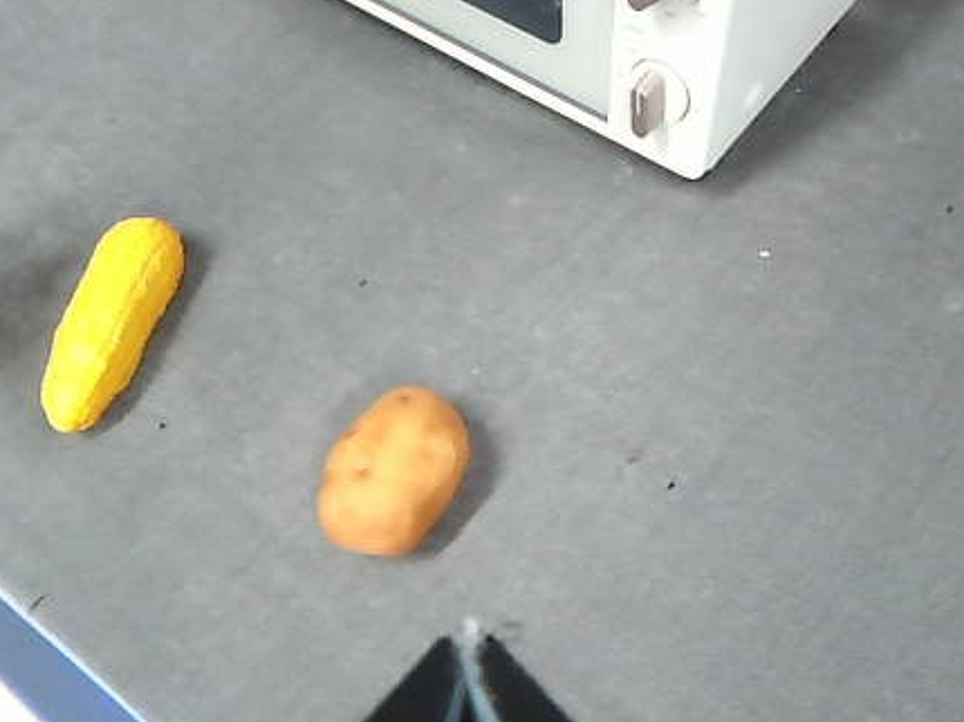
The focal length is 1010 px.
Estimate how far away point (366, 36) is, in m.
0.665
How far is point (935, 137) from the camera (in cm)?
59.6
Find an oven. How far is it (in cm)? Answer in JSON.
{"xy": [633, 7], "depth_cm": 47.3}
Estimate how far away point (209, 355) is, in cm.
56.7
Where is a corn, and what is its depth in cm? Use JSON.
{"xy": [113, 319], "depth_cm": 53.7}
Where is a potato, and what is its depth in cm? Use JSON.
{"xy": [391, 471], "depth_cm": 47.0}
